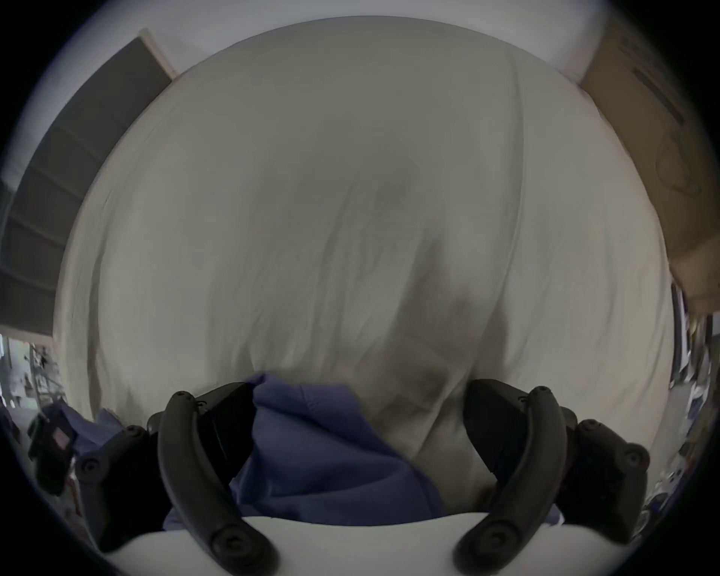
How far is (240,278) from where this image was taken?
0.09 meters

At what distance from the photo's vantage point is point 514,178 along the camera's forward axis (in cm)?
9.3

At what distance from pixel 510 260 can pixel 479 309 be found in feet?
0.10

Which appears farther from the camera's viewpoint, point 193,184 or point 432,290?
point 193,184

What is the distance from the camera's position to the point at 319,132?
0.11m

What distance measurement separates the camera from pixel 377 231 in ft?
0.30

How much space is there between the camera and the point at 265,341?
0.09m

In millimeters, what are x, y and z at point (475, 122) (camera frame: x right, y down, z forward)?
(80, -114, 103)

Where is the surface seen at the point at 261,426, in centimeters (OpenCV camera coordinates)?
(-3.7, 5.2, 6.4)

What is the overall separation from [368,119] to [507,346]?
148mm

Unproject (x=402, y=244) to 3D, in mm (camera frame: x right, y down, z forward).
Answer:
(18, -19, 89)

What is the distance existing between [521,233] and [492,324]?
0.167 feet

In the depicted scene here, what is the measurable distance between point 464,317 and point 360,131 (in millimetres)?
116

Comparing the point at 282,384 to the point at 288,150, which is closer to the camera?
the point at 282,384

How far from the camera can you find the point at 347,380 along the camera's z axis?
3.19 inches

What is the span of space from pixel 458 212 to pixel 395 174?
3.6cm

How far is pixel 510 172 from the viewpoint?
94 mm

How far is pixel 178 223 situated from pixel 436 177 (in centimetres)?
16.1

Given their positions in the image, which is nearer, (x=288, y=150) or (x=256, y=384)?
(x=256, y=384)

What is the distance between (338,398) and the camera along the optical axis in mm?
79

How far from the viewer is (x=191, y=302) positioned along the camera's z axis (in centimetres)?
9.2
